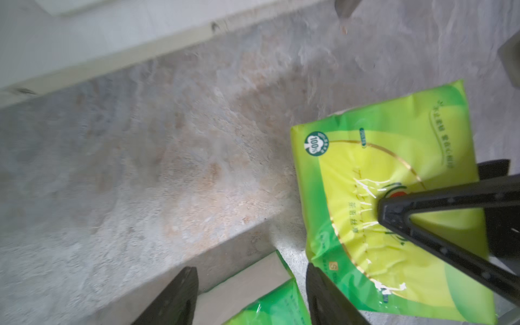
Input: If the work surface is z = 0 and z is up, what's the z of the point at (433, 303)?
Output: ~8.5 cm.
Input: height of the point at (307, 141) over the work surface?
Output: ~6.0 cm.
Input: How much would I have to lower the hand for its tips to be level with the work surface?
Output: ~10.1 cm.
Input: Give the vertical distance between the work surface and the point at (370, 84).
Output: ~0.0 cm.
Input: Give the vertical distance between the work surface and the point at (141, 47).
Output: ~6.1 cm.
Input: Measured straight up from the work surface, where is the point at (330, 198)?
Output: ~6.5 cm.
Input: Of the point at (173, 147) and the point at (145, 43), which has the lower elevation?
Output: The point at (173, 147).
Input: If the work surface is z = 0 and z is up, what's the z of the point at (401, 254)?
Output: ~7.8 cm.
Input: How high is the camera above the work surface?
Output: ~19.6 cm.
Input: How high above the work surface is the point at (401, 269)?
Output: ~7.8 cm.
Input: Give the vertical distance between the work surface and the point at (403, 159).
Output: ~8.1 cm.
